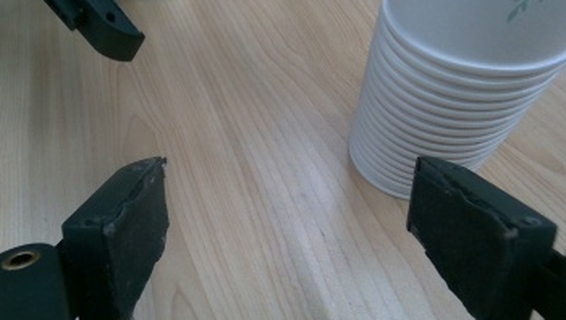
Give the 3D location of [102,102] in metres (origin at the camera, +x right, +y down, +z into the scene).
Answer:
(-0.131, -0.042, 0.246)

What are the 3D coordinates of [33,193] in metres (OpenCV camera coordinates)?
(-0.154, 0.020, 0.205)

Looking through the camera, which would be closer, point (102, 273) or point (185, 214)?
point (102, 273)

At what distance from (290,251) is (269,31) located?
184 mm

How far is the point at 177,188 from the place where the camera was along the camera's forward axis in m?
0.206

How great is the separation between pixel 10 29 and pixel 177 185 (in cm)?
24.3

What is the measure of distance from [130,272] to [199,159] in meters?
0.148

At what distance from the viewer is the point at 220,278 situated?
17.6cm

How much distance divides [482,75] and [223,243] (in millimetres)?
139

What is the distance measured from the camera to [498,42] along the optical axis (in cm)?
11.6

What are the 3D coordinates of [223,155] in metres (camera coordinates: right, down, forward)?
(-0.037, -0.003, 0.218)

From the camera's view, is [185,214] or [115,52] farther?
[185,214]

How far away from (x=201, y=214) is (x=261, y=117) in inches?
3.06

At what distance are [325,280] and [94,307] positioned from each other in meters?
0.127

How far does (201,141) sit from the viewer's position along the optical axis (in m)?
0.225

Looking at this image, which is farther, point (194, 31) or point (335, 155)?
point (194, 31)

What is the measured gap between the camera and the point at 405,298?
17.1 cm

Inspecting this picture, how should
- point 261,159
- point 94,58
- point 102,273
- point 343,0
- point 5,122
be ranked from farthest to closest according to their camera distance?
point 343,0 → point 94,58 → point 5,122 → point 261,159 → point 102,273

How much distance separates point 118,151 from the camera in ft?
0.727

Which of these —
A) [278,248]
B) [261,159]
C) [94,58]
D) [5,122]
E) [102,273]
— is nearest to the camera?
[102,273]

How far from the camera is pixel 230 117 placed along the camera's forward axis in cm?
23.6

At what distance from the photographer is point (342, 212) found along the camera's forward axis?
196mm

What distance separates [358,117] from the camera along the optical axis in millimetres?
195
